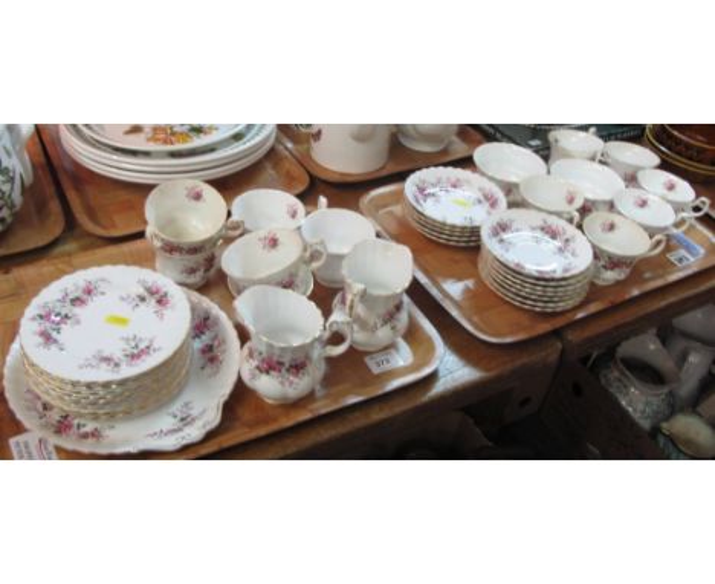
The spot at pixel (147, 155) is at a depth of 1.32 metres.
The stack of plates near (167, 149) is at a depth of 1.31 metres.
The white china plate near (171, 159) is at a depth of 1.30 metres.
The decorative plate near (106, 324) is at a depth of 1.07 metres.
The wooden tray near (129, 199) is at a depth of 1.31 metres.
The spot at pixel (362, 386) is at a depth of 1.10 metres.
